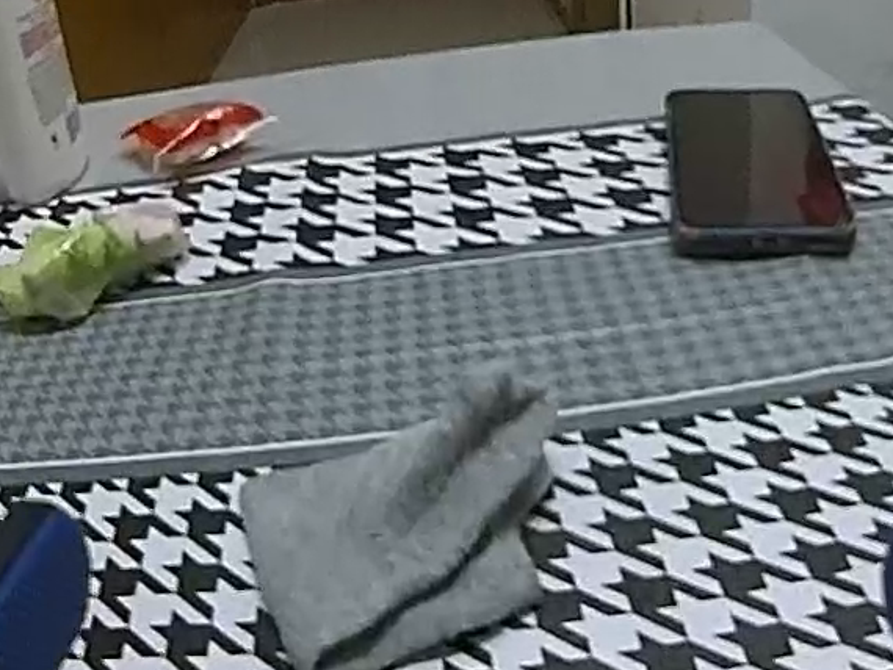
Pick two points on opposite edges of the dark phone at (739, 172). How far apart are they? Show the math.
Physical span ~ 7.6 cm
Edge pixels: (670, 174), (835, 170)
Apparent span = sqrt((835 - 670)**2 + (174 - 170)**2) = 165 px
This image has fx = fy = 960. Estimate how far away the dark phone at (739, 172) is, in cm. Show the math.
Distance = focal length * physical span / apparent span = 960 * 7.6 / 165 = 44.2 cm
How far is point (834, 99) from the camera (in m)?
0.521
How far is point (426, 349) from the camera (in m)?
0.345
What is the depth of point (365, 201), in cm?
46.0
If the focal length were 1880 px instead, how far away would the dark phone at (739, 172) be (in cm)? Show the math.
Distance = focal length * physical span / apparent span = 1880 * 7.6 / 165 = 86.6 cm
